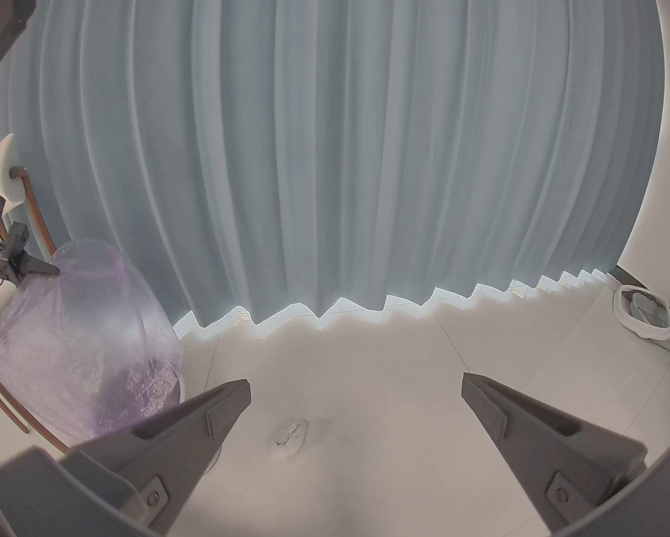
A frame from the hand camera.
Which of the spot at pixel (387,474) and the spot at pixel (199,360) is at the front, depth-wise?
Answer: The spot at pixel (387,474).
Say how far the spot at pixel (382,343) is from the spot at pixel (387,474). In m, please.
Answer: 0.388 metres.
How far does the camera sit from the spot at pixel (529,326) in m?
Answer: 0.689 metres.
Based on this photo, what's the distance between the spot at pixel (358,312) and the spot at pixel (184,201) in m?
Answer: 0.663 metres.
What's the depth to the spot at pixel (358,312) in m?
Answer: 0.843 metres.
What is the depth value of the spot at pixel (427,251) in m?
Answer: 0.705 metres.
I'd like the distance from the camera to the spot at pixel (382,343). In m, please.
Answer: 0.717 metres.
